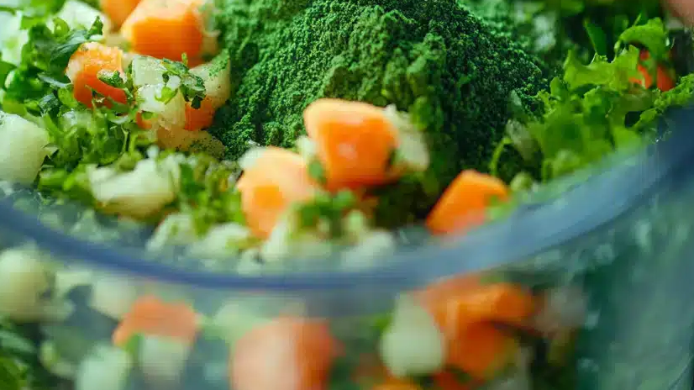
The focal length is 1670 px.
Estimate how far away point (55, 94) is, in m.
0.328
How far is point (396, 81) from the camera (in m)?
0.295
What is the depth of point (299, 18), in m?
0.322
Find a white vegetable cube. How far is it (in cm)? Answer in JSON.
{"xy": [136, 187], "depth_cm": 29.6}
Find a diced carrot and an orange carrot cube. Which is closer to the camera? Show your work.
Diced carrot: pixel (479, 305), depth ≈ 24.7 cm
Orange carrot cube: pixel (352, 143), depth ≈ 28.1 cm
Comparison: 24.7 < 28.1
Closer: diced carrot
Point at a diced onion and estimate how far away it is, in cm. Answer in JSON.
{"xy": [412, 340], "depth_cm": 24.6}
